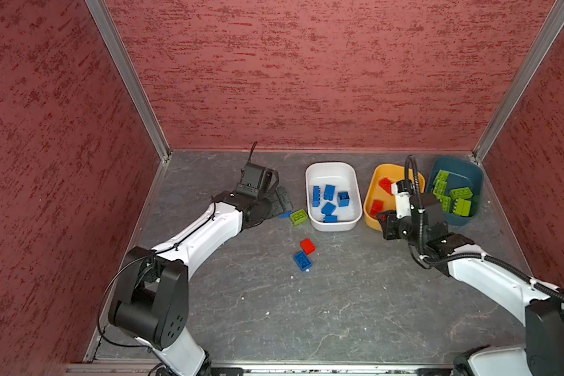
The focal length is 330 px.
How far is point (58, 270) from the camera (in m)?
0.743
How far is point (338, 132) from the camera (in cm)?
120.6
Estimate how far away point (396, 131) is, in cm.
120.7
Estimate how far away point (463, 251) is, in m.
0.613
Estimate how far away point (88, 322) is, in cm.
85.5
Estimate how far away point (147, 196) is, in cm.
116.2
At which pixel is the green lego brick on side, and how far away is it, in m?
(462, 207), 1.044 m
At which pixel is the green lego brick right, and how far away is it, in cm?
(442, 178), 113.6 cm
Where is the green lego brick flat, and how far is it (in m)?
(462, 193), 1.098 m
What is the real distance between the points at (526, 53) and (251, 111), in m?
0.863
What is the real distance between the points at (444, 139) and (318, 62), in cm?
57.1
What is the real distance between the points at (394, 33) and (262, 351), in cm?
90.3
